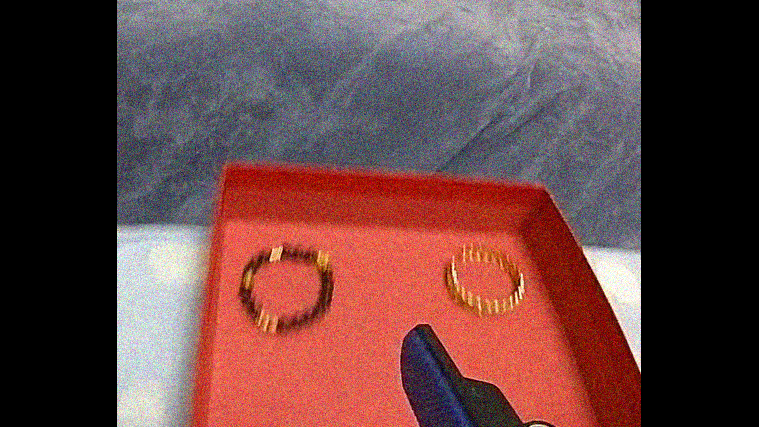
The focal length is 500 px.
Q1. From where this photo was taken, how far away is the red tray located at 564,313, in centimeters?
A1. It's 33.1 cm away.

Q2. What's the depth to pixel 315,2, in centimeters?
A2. 71.3 cm.

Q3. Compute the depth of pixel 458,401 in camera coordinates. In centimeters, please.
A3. Roughly 9.2 cm from the viewpoint.

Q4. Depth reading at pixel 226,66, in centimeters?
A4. 64.6 cm, roughly.

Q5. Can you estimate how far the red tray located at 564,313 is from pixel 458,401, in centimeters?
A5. Around 26.8 cm.

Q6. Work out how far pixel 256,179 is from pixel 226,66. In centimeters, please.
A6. I get 39.6 cm.

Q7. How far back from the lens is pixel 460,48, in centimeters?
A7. 74.7 cm, roughly.

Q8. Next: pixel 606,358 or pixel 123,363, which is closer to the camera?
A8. Pixel 123,363, I think.

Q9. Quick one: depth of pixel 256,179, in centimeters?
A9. I'd estimate 31.7 cm.

